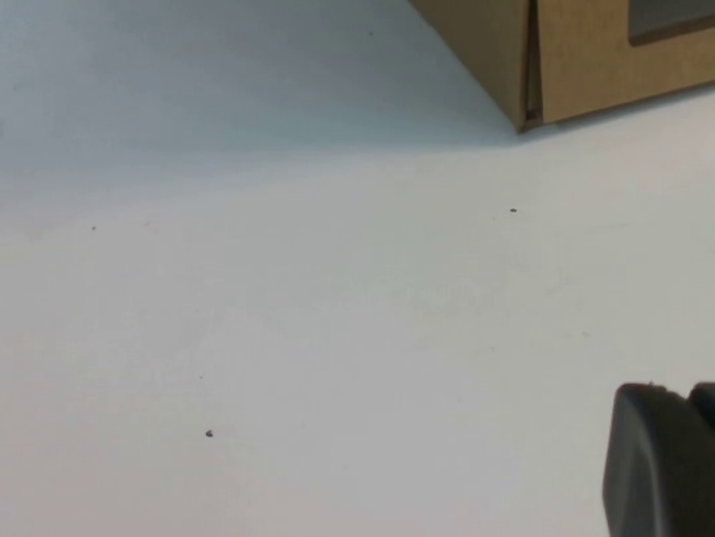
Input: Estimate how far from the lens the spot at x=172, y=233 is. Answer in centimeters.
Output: 38.9 centimeters
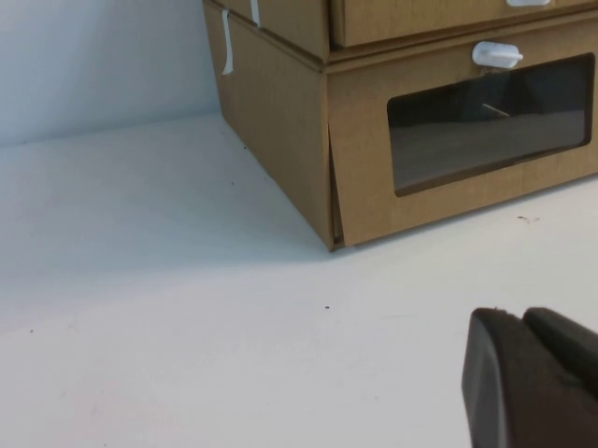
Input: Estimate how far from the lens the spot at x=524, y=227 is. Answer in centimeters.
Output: 44.9 centimeters
